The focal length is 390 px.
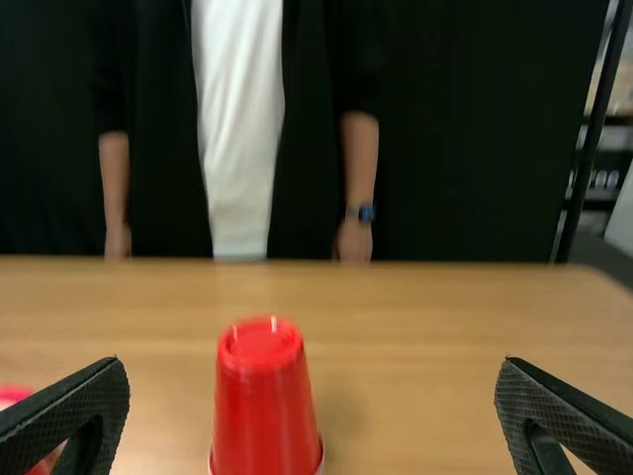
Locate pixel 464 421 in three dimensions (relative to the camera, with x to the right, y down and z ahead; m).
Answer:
(0.144, 0.170, 0.355)

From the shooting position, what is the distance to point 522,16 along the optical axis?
795 mm

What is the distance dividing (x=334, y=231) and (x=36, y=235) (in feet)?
1.999

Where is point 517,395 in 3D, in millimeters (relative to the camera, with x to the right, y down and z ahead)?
(46, 35, 84)

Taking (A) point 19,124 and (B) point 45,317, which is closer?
(B) point 45,317

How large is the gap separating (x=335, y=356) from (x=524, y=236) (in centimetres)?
76.2

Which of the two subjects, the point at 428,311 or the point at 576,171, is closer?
the point at 428,311

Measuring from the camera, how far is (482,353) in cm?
44.3

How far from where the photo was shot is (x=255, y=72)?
613 millimetres

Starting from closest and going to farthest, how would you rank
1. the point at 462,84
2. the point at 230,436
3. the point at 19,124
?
the point at 230,436, the point at 19,124, the point at 462,84

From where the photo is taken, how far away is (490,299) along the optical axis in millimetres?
557

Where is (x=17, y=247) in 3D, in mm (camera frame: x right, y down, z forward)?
(-605, 18, 784)

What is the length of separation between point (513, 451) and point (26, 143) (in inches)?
35.26

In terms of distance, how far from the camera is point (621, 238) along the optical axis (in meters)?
1.866

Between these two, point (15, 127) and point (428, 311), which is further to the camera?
point (15, 127)

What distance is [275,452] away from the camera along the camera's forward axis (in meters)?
0.274

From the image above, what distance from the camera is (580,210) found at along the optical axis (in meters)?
1.048

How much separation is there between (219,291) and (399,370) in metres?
0.291

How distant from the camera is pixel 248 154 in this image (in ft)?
2.137

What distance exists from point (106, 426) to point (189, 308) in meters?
0.467

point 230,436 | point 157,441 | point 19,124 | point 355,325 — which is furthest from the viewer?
point 19,124

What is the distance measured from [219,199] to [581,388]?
56.6 centimetres

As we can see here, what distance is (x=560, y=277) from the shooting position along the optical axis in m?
0.618
